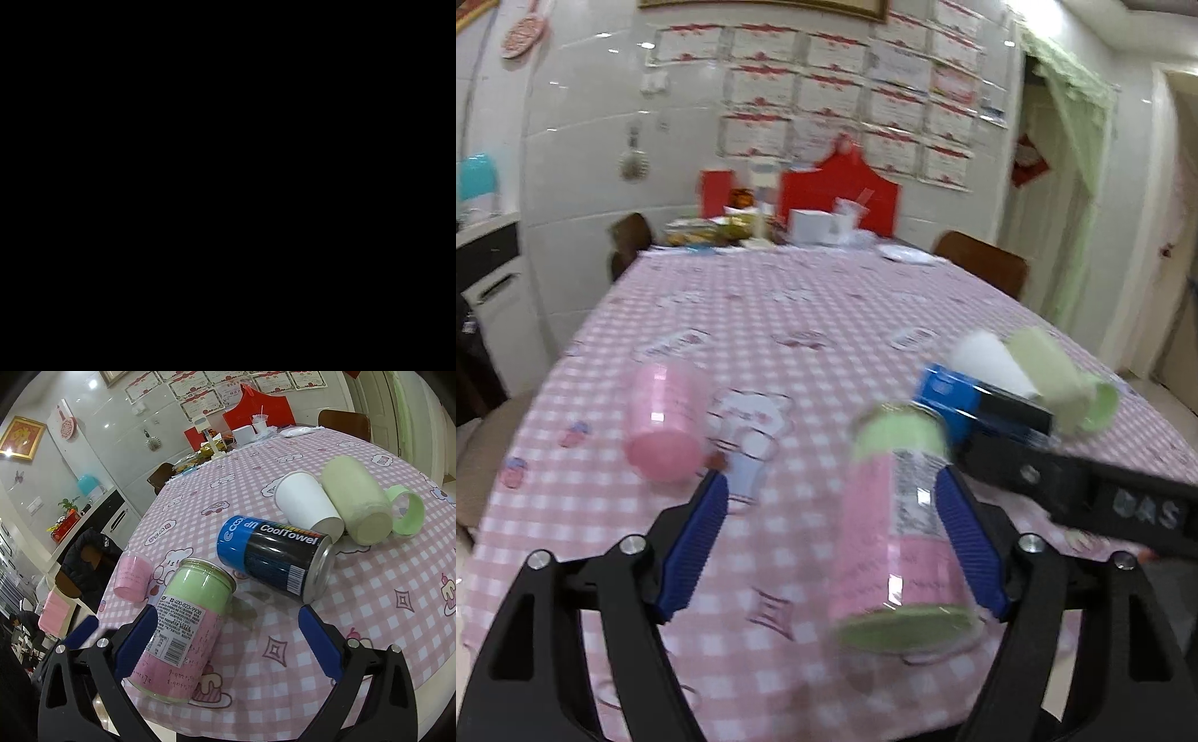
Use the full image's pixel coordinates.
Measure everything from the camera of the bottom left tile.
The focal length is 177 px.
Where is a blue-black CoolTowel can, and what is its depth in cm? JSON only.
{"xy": [274, 558], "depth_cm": 14.1}
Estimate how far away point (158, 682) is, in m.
0.102
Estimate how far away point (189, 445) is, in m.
1.091
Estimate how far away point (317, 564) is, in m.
0.120
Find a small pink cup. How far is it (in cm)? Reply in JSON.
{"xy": [133, 576], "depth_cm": 24.6}
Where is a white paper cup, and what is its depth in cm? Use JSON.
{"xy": [309, 508], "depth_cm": 16.8}
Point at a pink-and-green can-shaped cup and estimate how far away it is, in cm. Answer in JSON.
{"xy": [185, 628], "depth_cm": 12.9}
